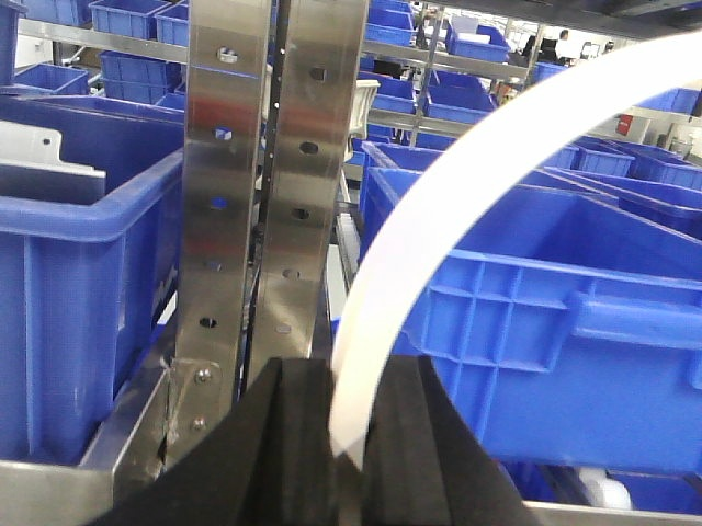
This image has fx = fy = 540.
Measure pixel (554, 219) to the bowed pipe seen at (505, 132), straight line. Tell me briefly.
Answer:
Estimated: 74.2cm.
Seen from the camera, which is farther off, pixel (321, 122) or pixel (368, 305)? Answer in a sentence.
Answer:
I think pixel (321, 122).
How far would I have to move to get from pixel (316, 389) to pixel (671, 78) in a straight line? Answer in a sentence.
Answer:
My estimate is 8.6cm.
